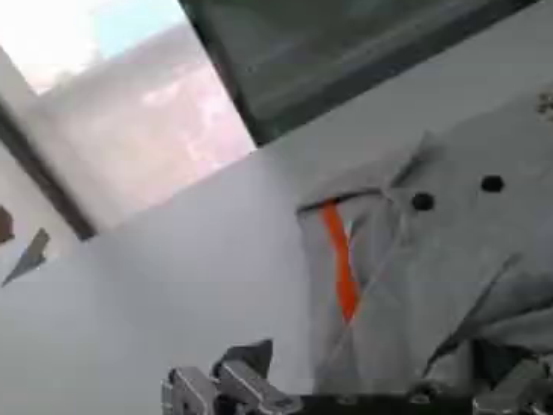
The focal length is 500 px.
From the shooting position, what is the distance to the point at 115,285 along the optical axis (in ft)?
1.591

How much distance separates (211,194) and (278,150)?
0.093 meters

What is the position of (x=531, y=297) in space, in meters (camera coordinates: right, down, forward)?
(0.112, 0.040, 0.205)

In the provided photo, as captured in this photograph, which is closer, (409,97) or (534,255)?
(534,255)

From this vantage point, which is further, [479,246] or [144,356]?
[144,356]

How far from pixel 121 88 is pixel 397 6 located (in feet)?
2.963

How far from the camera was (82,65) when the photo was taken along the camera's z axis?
65.35 inches

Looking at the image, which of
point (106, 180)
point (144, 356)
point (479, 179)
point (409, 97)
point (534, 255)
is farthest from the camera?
point (106, 180)

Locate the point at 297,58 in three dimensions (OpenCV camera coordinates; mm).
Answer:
(62, -401, 1368)

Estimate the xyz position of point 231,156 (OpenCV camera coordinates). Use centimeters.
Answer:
(-15.0, -17.5, 179.2)

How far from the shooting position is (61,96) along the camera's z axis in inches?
66.70

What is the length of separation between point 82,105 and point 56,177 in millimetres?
270

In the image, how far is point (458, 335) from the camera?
0.206 metres

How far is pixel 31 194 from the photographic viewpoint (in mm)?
1815

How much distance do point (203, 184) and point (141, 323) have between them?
0.828ft

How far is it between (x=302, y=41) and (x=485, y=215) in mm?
1315

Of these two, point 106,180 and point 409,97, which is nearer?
point 409,97

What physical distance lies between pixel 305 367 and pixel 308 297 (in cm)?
5.7

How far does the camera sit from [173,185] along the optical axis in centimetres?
182.4

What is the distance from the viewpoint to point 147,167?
1.797 meters

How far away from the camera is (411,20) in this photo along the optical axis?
117.6 centimetres

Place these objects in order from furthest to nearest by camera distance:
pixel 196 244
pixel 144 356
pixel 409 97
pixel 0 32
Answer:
pixel 0 32 → pixel 409 97 → pixel 196 244 → pixel 144 356

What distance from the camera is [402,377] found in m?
0.207
